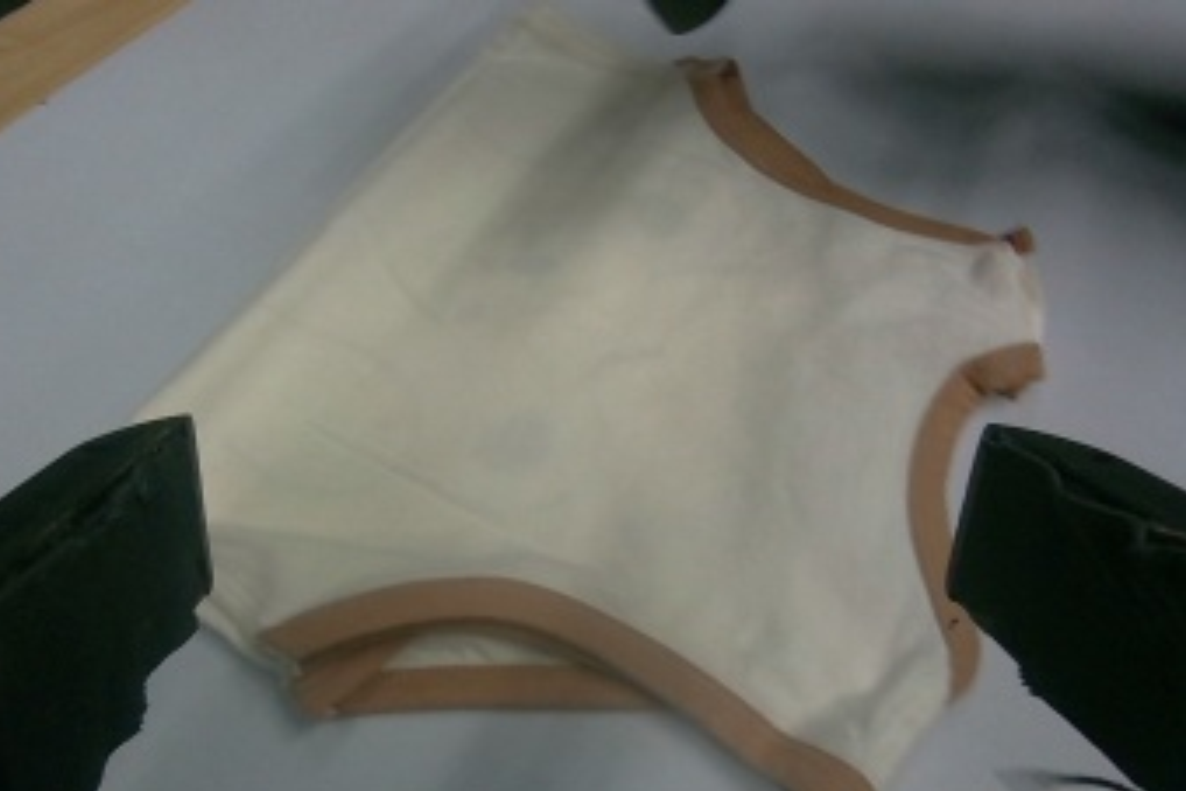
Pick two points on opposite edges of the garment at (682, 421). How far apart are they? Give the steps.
Real span ~ 22.9 cm
Edge pixels: (237, 322), (947, 480)
Span in pixels = sqrt((947 - 237)**2 + (480 - 322)**2) = 727 px
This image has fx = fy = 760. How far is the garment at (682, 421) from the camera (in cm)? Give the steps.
Depth = focal length * real span / span in pixels = 760 * 22.9 / 727 = 23.9 cm
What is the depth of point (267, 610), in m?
0.20
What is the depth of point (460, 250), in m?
0.27
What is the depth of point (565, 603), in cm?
19.9
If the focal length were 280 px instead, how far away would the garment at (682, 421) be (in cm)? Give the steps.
Depth = focal length * real span / span in pixels = 280 * 22.9 / 727 = 8.8 cm
